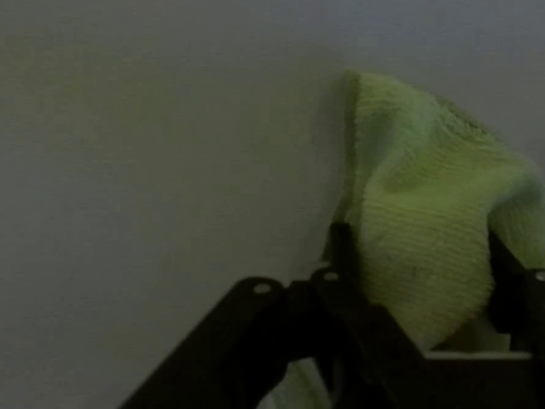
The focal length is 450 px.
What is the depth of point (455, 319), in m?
0.143
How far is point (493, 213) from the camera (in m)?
0.158
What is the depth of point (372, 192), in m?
0.153
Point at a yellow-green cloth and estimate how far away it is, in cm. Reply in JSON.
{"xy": [426, 212], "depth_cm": 14.4}
